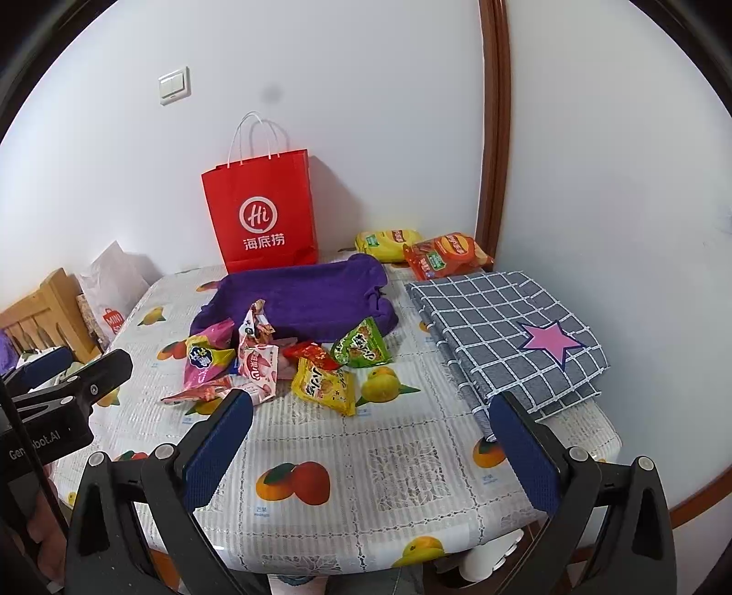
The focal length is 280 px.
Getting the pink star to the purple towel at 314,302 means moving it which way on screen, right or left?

Left.

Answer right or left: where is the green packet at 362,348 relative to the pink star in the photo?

Left.

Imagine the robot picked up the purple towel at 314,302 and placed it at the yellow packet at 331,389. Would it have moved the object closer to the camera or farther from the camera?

Closer.

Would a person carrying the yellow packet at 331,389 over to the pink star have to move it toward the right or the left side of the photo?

Right.

